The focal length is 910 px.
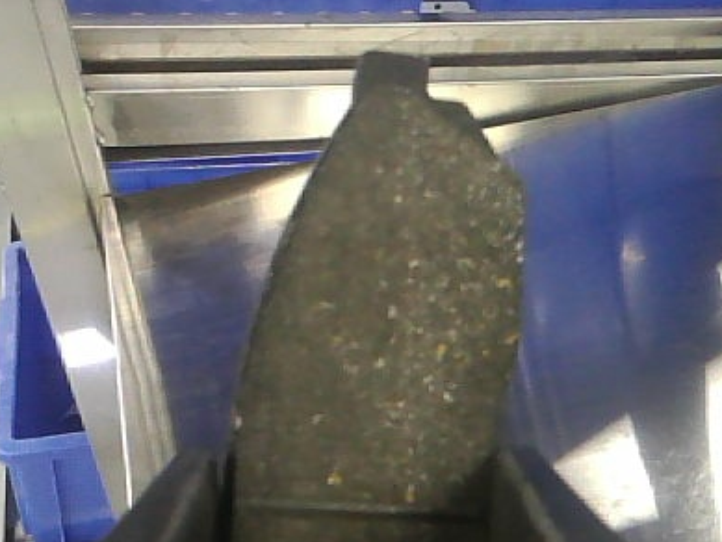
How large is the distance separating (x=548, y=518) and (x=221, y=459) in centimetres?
33.9

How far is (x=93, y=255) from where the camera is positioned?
0.636 m

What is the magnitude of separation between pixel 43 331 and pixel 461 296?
1.024 m

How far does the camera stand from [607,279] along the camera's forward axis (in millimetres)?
512

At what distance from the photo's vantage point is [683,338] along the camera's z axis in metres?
0.467

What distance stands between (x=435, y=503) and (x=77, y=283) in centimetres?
57.1

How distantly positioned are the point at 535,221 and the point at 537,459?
0.458 metres

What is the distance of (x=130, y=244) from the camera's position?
573mm

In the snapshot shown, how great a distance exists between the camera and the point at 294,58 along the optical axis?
0.653m

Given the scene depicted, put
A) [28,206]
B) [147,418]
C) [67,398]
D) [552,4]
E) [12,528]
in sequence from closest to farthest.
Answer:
1. [147,418]
2. [28,206]
3. [552,4]
4. [12,528]
5. [67,398]

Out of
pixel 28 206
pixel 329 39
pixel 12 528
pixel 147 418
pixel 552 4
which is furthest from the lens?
pixel 12 528

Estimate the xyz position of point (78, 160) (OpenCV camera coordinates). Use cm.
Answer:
(-18.3, -7.2, 59.6)

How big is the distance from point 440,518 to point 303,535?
0.67 inches

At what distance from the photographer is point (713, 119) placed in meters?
0.659

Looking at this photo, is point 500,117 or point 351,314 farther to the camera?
point 500,117

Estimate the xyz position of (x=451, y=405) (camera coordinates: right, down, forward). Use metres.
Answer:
(0.011, 0.017, 0.115)

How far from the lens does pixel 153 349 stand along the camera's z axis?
487mm

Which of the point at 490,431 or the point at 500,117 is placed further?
the point at 500,117

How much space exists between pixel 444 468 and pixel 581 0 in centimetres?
69.8

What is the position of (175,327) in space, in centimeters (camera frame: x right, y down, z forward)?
(-10.2, 3.1, 50.2)

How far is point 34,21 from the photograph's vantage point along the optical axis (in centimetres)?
53.9

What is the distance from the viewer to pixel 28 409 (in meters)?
0.905

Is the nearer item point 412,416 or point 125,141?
point 412,416
